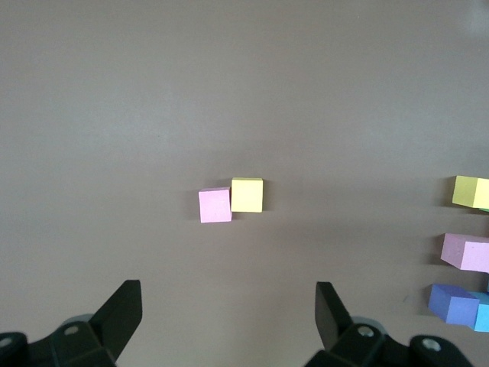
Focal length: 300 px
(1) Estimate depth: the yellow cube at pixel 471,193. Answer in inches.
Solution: ~23.2in.
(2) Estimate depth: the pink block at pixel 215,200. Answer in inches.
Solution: ~22.7in.
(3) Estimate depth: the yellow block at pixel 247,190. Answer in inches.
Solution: ~22.7in.
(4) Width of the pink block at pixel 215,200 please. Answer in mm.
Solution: ~57mm.
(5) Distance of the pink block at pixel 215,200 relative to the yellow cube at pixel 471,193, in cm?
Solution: ~51.2cm.
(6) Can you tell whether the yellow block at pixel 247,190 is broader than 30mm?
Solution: Yes.
